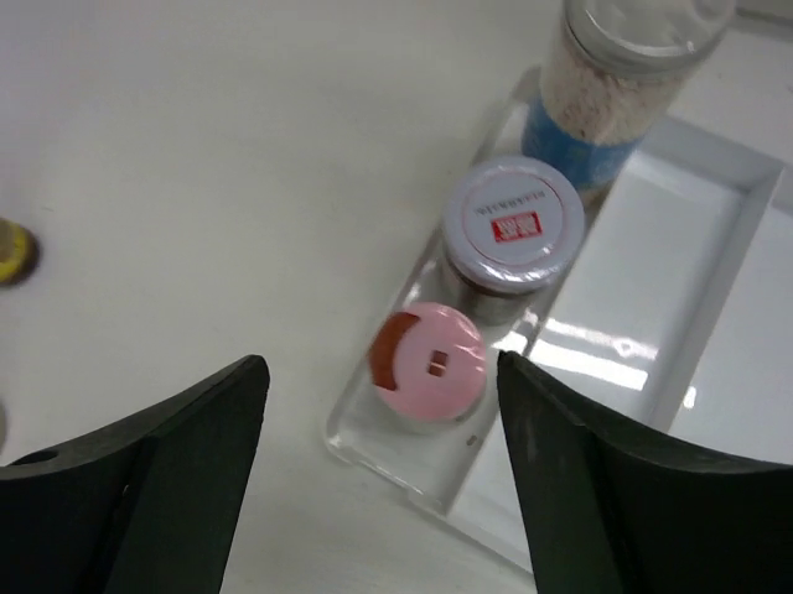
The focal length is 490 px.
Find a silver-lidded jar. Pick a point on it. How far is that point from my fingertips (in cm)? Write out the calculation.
Where the fingertips would meet: pixel (381, 364), depth ~ 14.9 cm
Silver-lidded jar: pixel (513, 215), depth ~ 21.3 cm
Ahead = object depth - fingertip depth = 21.3 - 14.9 = 6.4 cm
Right of the fingertips ~ 5.5 cm
Down from the fingertips ~ -5.6 cm
Straight-line distance = sqrt(ahead**2 + right**2 + down**2) = sqrt(6.4**2 + 5.5**2 + (-5.6)**2) = 10.1 cm
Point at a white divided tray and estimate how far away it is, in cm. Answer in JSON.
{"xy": [667, 322], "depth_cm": 29.1}
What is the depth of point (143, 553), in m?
0.079
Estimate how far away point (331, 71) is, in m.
0.349
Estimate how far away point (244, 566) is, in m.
0.280
